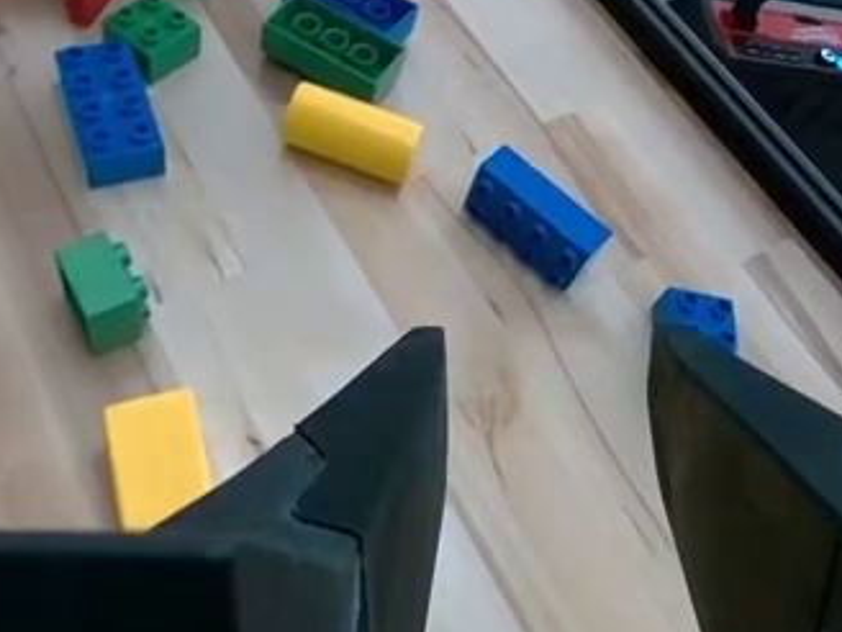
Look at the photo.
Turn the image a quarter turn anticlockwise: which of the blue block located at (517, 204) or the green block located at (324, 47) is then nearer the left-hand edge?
The green block.

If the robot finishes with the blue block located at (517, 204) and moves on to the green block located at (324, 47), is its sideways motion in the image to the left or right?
Left.

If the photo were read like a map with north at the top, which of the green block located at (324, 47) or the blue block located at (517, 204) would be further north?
The green block.

